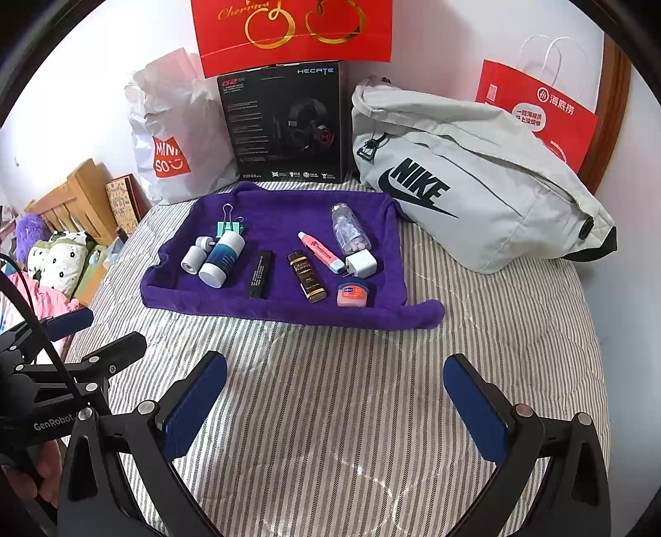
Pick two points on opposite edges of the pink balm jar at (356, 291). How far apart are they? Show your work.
Actual span: about 3.4 cm
Edges: (337, 291), (368, 292)
Span in pixels = sqrt((368 - 337)^2 + (292 - 291)^2) = 31 px
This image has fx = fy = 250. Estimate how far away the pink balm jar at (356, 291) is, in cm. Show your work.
Depth = focal length * actual span / span in pixels = 250 * 3.4 / 31 = 27.4 cm
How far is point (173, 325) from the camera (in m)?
0.285
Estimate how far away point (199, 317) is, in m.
0.294
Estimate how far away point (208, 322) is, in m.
0.287
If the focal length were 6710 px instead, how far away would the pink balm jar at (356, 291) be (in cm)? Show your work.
Depth = focal length * actual span / span in pixels = 6710 * 3.4 / 31 = 735.9 cm
